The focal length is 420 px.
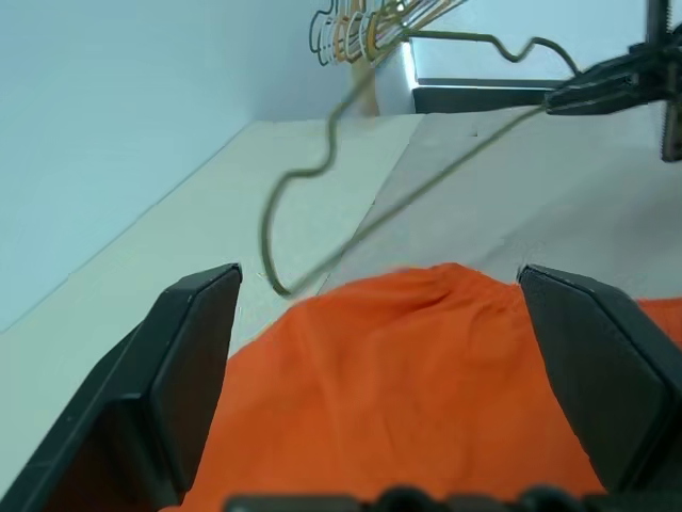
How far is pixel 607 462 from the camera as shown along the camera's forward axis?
0.07m

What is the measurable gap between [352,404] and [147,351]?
274mm

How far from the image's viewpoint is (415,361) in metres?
0.33

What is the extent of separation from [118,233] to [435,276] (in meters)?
0.52

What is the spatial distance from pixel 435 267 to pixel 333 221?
0.19 m

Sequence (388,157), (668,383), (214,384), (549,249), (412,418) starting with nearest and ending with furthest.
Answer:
(668,383)
(214,384)
(412,418)
(549,249)
(388,157)

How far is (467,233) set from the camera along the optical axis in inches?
17.92

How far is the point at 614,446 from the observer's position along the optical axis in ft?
0.23

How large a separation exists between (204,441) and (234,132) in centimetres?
84.8

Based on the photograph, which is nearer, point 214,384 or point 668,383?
point 668,383

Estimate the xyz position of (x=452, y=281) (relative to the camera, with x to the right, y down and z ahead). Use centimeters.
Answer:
(9.6, 2.3, 36.5)

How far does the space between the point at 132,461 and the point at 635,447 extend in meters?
0.08

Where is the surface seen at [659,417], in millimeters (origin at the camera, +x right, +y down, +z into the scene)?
(47, 24, 61)

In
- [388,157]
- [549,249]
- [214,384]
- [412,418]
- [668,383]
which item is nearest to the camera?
[668,383]

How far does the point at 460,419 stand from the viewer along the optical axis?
291 millimetres

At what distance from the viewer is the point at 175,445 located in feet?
0.22

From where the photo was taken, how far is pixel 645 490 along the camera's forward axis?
0.211ft

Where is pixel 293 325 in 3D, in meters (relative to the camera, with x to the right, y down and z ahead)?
(-0.043, 0.063, 0.375)

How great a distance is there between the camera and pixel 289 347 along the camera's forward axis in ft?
1.20

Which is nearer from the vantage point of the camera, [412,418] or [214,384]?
[214,384]

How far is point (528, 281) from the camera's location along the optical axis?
0.10 m

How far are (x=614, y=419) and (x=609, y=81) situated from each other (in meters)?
0.24
